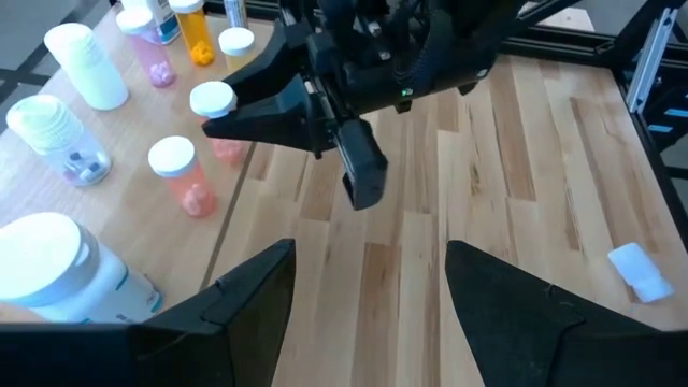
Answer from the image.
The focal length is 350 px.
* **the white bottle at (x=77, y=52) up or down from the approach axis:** up
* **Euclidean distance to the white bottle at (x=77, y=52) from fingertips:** 28.4 cm
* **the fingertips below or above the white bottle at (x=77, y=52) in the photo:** below
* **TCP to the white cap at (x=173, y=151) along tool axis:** 10.6 cm
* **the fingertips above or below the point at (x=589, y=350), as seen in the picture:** above
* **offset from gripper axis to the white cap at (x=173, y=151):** left 11.3 cm and up 1.1 cm
